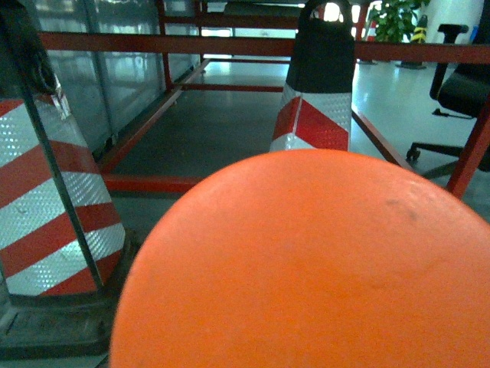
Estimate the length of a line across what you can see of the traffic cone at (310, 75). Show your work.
True span: about 11.7 cm
Edge pixels: (287, 74), (352, 78)
Span in pixels = sqrt((352 - 287)^2 + (78 - 74)^2) = 65 px
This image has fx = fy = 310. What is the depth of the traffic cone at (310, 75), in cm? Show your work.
Depth = focal length * true span / span in pixels = 310 * 11.7 / 65 = 55.8 cm
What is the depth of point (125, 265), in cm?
76.0
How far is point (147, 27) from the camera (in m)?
1.794
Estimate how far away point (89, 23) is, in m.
1.213
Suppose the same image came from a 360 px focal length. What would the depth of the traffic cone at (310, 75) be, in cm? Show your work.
Depth = focal length * true span / span in pixels = 360 * 11.7 / 65 = 64.8 cm
